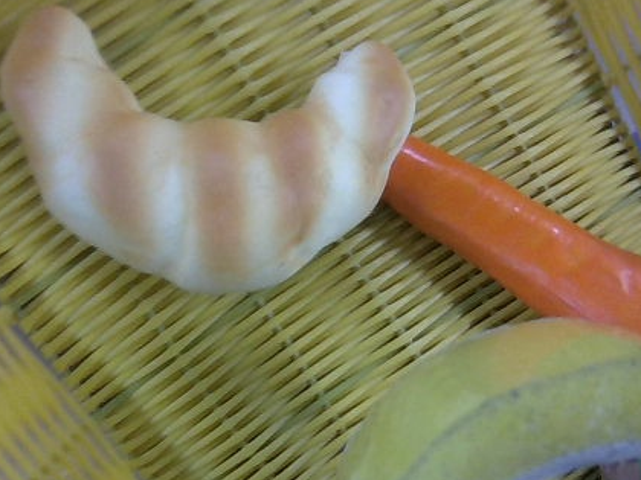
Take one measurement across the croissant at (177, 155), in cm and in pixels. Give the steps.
Physical size ~ 10.5 cm
Endpoints: (20, 138), (389, 179)
Size in the image = sqrt((389 - 20)**2 + (179 - 138)**2) = 371 px
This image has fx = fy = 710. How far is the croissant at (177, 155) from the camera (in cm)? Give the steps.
Distance from the camera = focal length * physical size / size in the image = 710 * 10.5 / 371 = 20.1 cm
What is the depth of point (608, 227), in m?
0.27
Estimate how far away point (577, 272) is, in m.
0.23
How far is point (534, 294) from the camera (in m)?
0.23
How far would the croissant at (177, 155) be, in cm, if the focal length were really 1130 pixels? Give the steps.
Distance from the camera = focal length * physical size / size in the image = 1130 * 10.5 / 371 = 32.0 cm
